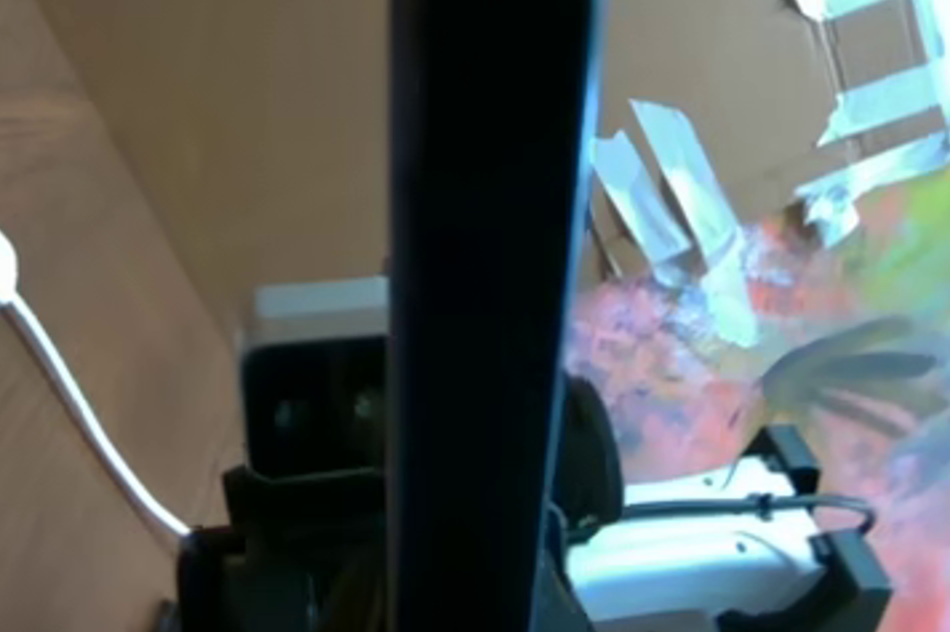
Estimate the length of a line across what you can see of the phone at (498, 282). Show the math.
Real size ≈ 1.0 cm
Endpoints: (391, 281), (570, 283)
Size in pixels = √((570 − 391)² + (283 − 281)²) = 179 px
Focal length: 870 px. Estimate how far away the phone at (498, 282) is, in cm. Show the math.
Depth = focal length × real size ÷ size in pixels = 870 × 1.0 ÷ 179 = 4.9 cm
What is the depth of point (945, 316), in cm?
104.0
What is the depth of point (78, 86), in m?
0.883
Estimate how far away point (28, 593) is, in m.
0.495
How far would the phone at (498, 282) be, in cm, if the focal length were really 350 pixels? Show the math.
Depth = focal length × real size ÷ size in pixels = 350 × 1.0 ÷ 179 = 2.0 cm
